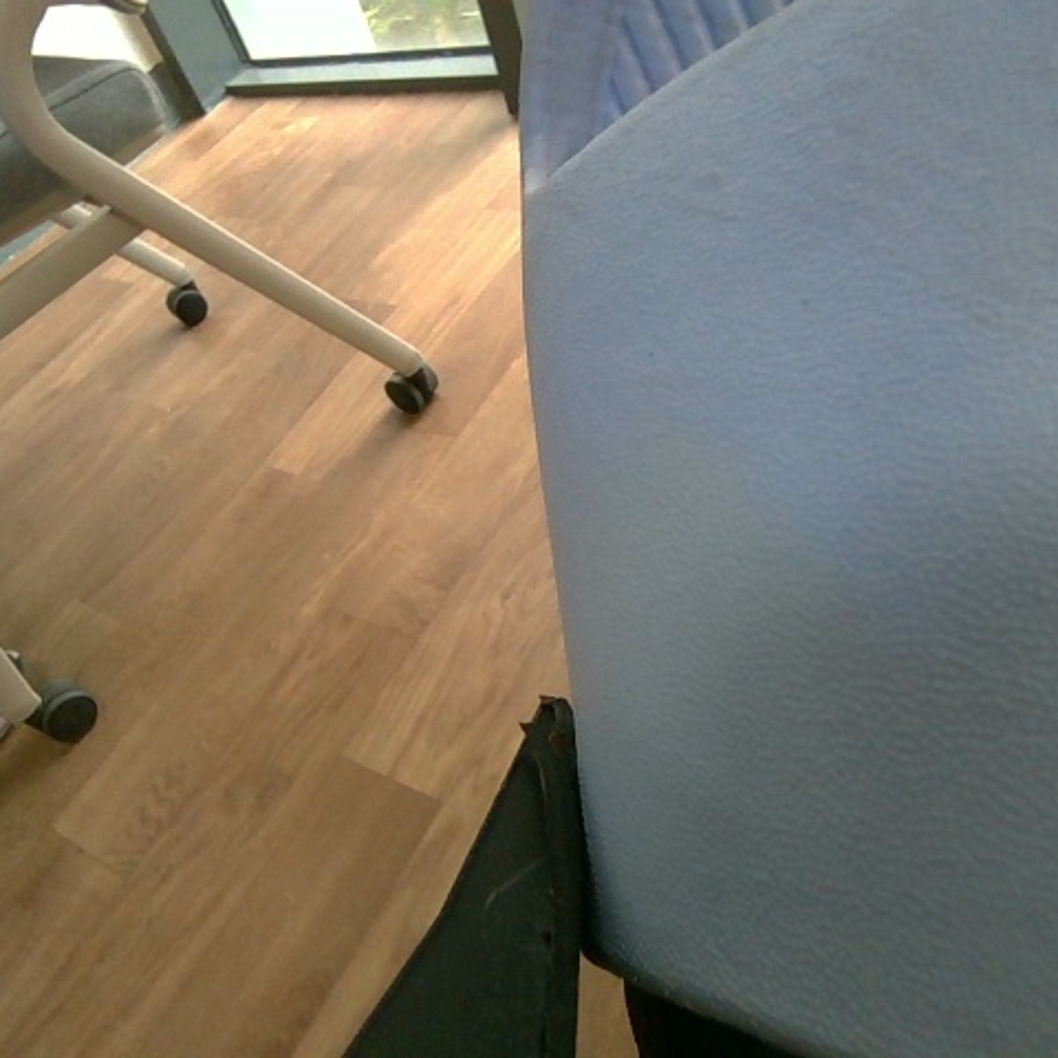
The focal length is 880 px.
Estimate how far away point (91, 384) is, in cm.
124.9
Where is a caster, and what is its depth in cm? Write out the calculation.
Pixel: (67, 710)
Edge pixels: (50, 737), (79, 687)
Size in pixels = sqrt((79 - 50)^2 + (737 - 687)^2) = 58 px
Actual size: about 5.0 cm
Depth = focal length * actual size / size in pixels = 880 * 5.0 / 58 = 75.9 cm
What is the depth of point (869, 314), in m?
0.061
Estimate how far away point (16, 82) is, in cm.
56.1
